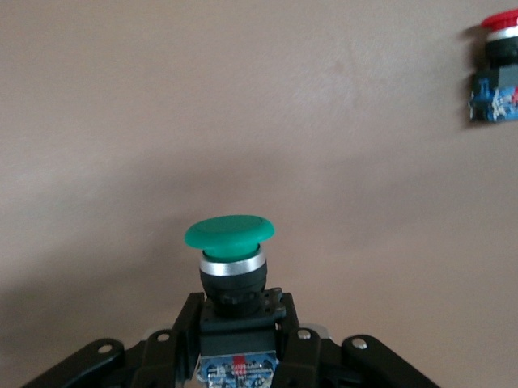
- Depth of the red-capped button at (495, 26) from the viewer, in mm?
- 227 mm.
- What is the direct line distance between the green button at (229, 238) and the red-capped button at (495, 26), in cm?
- 25 cm.
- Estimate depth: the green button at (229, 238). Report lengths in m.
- 0.13 m.
